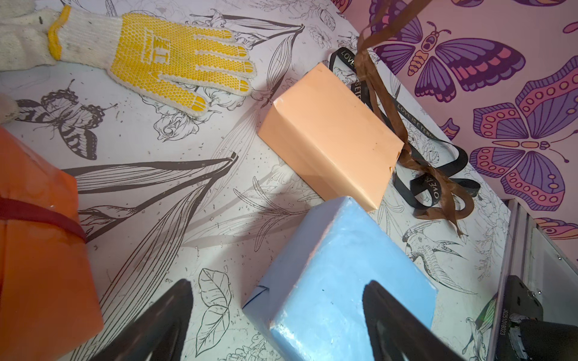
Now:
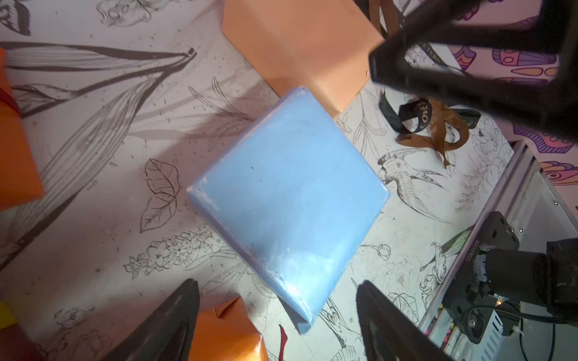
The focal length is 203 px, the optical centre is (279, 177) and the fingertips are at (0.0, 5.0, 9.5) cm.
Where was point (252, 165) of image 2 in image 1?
[324, 287]
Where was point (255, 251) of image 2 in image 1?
out of view
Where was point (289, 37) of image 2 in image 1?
[326, 147]
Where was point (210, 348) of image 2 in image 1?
out of view
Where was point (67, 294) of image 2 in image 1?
out of view
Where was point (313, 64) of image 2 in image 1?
[348, 168]
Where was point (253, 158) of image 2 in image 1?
[324, 280]
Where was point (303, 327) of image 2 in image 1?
out of view
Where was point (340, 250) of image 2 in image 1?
out of view
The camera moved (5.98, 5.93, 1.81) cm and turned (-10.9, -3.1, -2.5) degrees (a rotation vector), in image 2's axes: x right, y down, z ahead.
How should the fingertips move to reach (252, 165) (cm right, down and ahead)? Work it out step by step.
Match in image 1: (324, 287)
Lens distortion: small, but non-square pixels can throw off triangulation
Depth by eye ≈ 15.2 cm
Right of the camera = (x - centre x) · depth / focal length = (252 - 279) · 15.2 / 203 = -2.0 cm
Down from the camera = (y - centre y) · depth / focal length = (165 - 177) · 15.2 / 203 = -0.9 cm
From the fingertips = (right, down, depth) - fingertips = (-2.0, -0.9, 15.2) - (0.0, 5.0, 9.5) = (-2.0, -5.9, 5.7) cm
Would the fingertips close on that exact spot? no
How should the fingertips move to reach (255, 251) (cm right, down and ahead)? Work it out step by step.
Match in image 1: out of view, so can't triangulate
Depth by eye ≈ 14.2 cm
Right of the camera ≈ -1.7 cm
Down from the camera ≈ 4.9 cm
From the fingertips = (right, down, depth) - fingertips = (-1.7, 4.9, 14.2) - (0.0, 5.0, 9.5) = (-1.7, -0.1, 4.7) cm
Would the fingertips close on that exact spot? no
